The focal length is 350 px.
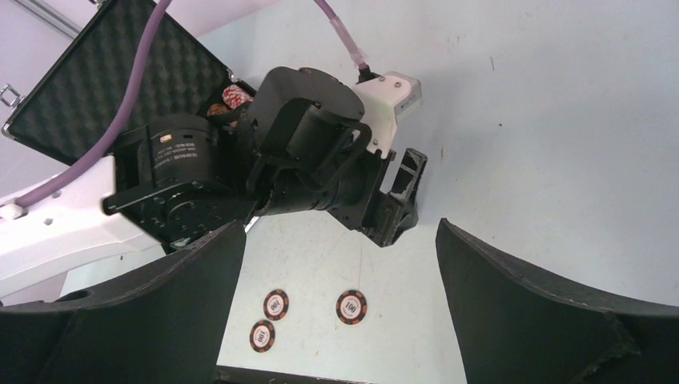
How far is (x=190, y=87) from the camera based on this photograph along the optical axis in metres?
0.616

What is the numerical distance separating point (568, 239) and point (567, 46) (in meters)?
0.240

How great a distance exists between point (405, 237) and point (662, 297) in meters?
0.238

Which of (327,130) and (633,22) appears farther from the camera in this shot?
(633,22)

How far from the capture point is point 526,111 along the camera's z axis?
40.8 centimetres

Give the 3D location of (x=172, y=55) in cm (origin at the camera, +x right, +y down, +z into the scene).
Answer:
(-28.7, -23.1, 57.9)

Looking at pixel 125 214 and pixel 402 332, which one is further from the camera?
pixel 402 332

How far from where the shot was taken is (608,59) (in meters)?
0.388

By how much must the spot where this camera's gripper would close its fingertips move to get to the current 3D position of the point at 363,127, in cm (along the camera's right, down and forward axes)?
(1.7, -6.4, 10.1)

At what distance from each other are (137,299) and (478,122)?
17.05 inches

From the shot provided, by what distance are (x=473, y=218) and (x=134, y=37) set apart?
22.44 inches

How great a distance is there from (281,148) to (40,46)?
3.013 feet

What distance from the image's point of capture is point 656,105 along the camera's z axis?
1.150 ft

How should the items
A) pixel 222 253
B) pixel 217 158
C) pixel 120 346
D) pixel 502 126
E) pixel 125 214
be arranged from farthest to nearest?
pixel 502 126 → pixel 217 158 → pixel 125 214 → pixel 222 253 → pixel 120 346

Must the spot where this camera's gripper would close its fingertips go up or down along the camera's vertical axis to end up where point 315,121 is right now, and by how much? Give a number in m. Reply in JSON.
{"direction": "up", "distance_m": 0.062}

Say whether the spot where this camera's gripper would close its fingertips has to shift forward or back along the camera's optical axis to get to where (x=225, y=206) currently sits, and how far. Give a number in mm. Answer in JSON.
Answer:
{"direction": "forward", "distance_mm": 75}

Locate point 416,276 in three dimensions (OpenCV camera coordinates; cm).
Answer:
(8.5, 9.7, 39.6)

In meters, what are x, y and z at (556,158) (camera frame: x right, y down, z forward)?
(0.235, -0.036, 0.374)

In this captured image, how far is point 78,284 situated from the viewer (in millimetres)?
690

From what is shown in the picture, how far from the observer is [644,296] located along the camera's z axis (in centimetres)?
30.1

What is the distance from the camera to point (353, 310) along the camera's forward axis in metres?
0.414

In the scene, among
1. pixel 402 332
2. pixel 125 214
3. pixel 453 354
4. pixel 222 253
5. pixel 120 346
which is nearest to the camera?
pixel 120 346

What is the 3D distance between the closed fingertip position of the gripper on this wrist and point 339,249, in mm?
309

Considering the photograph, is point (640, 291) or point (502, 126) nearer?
point (640, 291)

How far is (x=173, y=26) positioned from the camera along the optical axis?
0.559 m

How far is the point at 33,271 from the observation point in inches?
8.55

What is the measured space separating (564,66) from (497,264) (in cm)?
41.8
